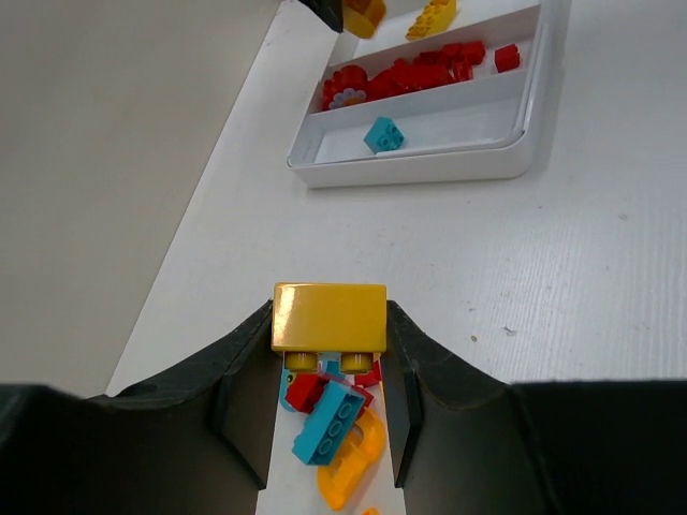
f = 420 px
Could you estimate how far the point at column 160, row 379 is from the camera, in cm?

Depth: 8.1 centimetres.

How far apart are the point at column 85, row 200 and the point at column 568, row 359 in real space, point to point, in cm?

Looks like 56.5 centimetres.

Depth order question: does the point at column 85, row 200 come after the point at column 659, row 146 going away from the camera?

Yes

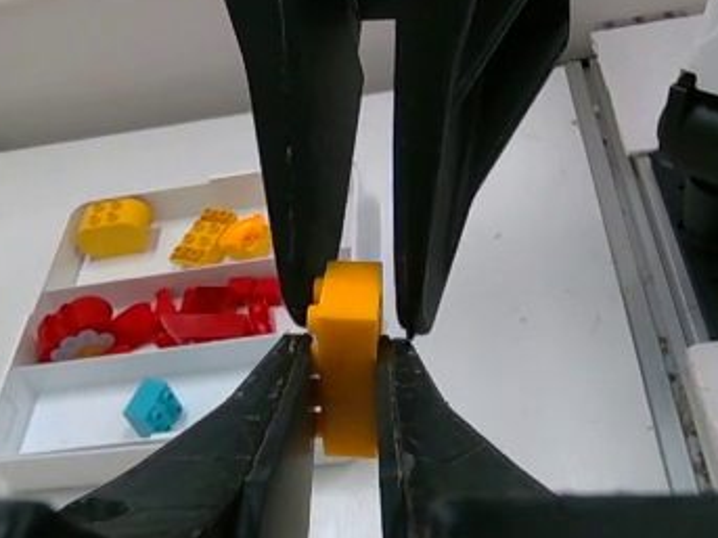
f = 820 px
Could you estimate how far the point at column 645, row 486 is from the camera, in cm?

Depth: 50.0 centimetres.

How far apart are the point at column 65, row 70 and the point at column 28, row 283 in real space, point to point, in cm?

Looks like 27.5 centimetres.

Depth order question: does the point at column 65, row 70 come after the point at column 28, row 283 going away from the camera?

Yes

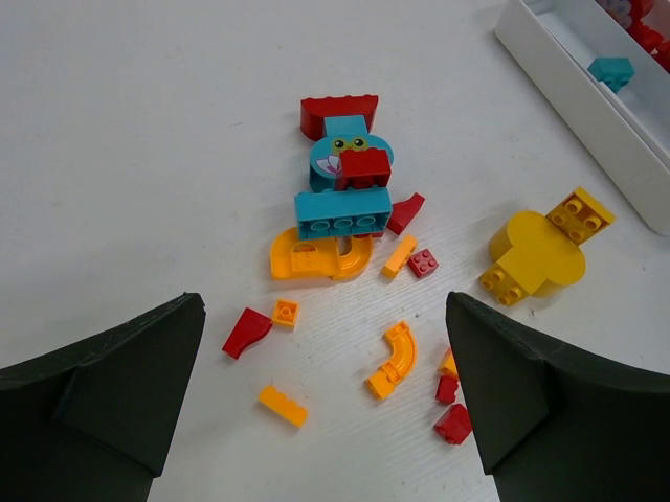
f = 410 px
Could you estimate how far the point at column 460, row 117 is from the camera, in cm?

Depth: 36.9 centimetres.

How far apart are the point at column 572, row 204 and the point at column 460, row 117 in real space, point to point, in cm?

Looks like 13.6 centimetres.

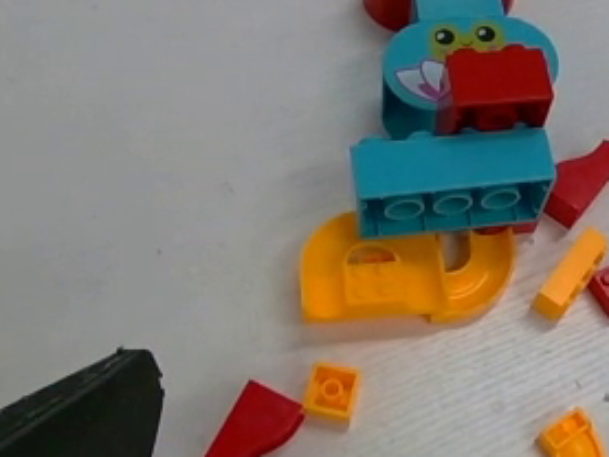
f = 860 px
Could you estimate how far the point at column 170, row 34 is from the camera, in cm?

Depth: 35.1 centimetres.

How far apart are the point at column 117, row 170 and the point at column 335, row 370 in real space, point to point, in cm?

Looks like 11.2 centimetres.

